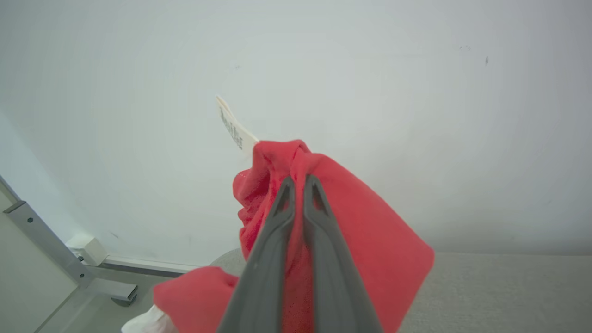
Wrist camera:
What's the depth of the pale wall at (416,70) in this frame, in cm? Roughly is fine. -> Looks like 32 cm.
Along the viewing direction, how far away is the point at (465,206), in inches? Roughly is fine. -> 16 in, roughly.
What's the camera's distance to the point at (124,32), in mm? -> Roughly 369 mm.
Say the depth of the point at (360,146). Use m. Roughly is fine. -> 0.39 m from the camera.
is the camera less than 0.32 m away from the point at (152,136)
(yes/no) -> No.
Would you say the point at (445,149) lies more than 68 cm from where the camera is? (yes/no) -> No.
